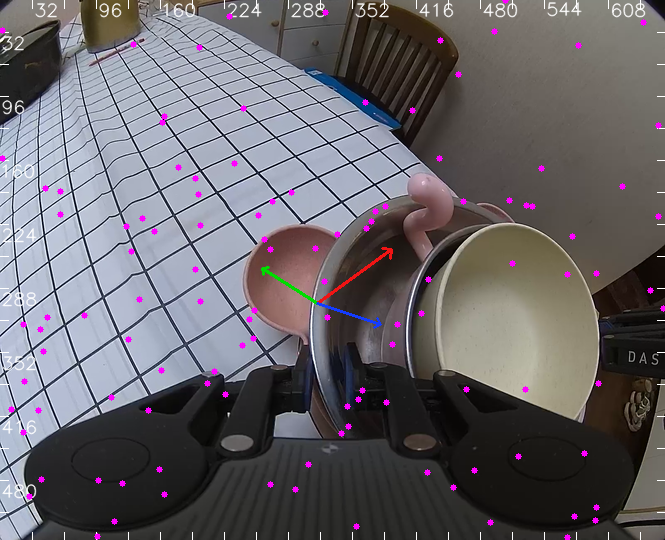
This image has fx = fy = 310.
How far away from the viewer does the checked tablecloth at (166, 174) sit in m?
0.257 metres
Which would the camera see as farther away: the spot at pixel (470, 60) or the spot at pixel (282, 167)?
the spot at pixel (470, 60)
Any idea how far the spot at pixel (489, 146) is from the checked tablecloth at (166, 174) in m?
0.896 metres
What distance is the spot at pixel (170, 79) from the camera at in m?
0.341 metres
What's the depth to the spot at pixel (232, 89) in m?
0.338 metres
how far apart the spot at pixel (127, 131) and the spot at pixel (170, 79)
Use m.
0.131 metres
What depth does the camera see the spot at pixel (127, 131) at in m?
0.280 metres
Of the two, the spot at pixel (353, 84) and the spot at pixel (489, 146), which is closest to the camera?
the spot at pixel (489, 146)
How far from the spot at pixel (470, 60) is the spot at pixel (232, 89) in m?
0.730 metres
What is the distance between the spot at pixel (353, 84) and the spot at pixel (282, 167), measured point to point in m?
0.896 metres
